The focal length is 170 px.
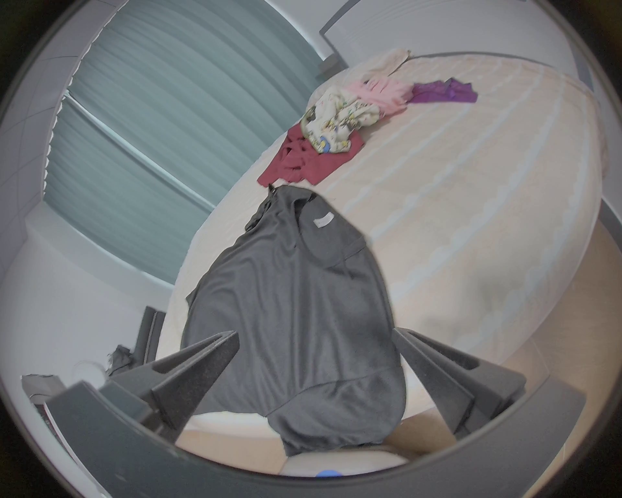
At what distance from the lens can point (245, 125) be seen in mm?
1231

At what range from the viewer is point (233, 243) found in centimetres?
52.2

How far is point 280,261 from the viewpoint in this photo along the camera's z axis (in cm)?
29.1

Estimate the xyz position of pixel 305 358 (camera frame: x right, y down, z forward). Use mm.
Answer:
(-6, 123, 168)

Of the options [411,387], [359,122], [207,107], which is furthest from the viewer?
[207,107]

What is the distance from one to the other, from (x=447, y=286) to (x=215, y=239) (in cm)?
81.7

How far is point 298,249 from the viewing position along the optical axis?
0.275 meters

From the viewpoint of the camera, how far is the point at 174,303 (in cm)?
76.8

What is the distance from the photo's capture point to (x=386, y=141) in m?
0.279

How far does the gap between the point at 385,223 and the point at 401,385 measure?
0.569ft

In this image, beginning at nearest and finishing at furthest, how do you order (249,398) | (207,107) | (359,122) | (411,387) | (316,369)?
(411,387) → (316,369) → (249,398) → (359,122) → (207,107)

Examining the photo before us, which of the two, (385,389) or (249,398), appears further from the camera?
(249,398)

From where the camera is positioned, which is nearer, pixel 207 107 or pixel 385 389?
pixel 385 389

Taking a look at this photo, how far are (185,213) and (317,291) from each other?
1.992 meters

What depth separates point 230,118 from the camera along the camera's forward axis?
115.3 centimetres

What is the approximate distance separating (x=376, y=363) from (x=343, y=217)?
19.6cm

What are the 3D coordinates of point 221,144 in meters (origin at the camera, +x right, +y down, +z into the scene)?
(-0.816, -0.960, 1.267)

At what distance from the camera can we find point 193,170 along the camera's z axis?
1.328m

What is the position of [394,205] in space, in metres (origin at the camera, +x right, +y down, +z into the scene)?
(0.110, -0.057, 0.201)

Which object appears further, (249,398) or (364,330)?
(249,398)

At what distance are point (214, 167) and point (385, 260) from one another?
1.764 metres

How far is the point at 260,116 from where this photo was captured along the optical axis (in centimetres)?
121.7

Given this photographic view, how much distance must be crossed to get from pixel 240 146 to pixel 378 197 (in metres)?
1.602
